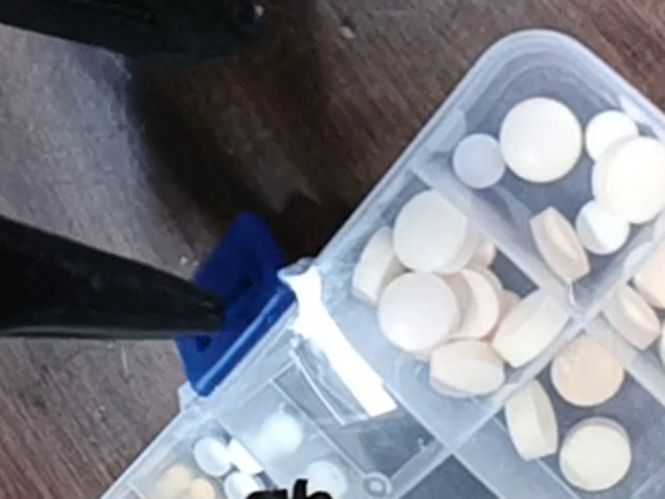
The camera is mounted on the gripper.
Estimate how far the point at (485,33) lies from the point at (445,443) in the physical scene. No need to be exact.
6 cm
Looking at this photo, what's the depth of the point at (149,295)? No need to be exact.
9 cm
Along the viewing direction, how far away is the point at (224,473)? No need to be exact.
13 cm
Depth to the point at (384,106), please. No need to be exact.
11 cm
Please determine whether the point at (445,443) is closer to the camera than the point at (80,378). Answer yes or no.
yes
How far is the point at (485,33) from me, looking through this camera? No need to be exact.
10 cm
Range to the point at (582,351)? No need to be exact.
10 cm
